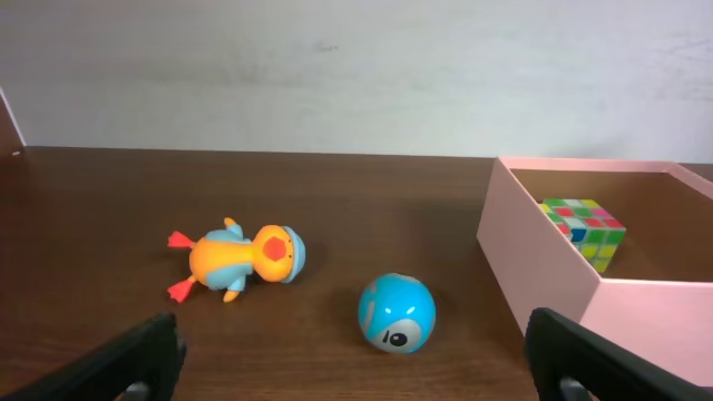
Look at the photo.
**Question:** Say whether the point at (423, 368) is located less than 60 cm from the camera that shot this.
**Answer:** yes

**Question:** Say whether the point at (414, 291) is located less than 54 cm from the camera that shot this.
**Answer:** yes

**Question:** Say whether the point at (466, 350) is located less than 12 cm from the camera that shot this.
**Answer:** no

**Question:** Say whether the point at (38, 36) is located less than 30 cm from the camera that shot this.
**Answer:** no

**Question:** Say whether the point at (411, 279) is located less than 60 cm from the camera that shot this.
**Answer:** yes

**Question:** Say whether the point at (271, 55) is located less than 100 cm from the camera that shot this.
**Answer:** yes

